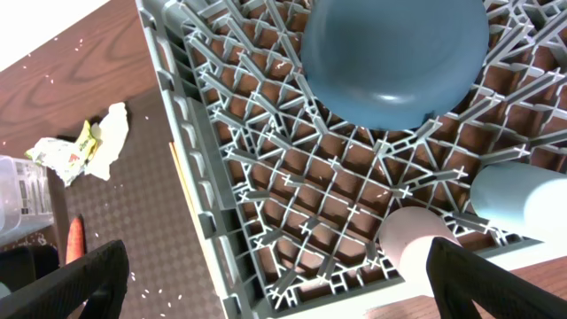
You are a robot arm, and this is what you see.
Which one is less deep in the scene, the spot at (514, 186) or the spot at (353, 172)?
the spot at (514, 186)
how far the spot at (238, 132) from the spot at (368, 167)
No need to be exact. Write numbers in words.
seven inches
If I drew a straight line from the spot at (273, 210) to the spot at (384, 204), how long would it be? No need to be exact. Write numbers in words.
six inches
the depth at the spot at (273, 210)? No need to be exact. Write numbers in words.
sixteen inches
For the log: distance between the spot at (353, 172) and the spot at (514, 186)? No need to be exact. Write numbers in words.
six inches
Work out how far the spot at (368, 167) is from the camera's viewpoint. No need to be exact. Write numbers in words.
fourteen inches
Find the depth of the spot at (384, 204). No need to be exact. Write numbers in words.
fourteen inches
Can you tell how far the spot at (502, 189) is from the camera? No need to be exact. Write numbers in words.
eleven inches
